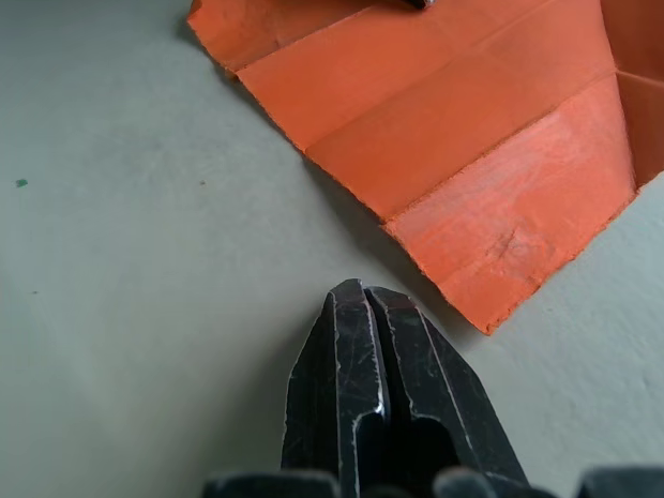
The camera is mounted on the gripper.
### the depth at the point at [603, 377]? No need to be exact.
9 centimetres

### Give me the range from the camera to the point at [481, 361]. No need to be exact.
9 centimetres

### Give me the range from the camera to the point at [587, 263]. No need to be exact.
11 centimetres

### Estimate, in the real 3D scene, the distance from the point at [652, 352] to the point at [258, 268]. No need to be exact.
10 centimetres

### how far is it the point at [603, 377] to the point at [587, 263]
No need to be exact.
3 centimetres

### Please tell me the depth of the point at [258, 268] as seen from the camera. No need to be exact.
11 centimetres

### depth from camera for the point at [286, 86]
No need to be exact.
14 centimetres

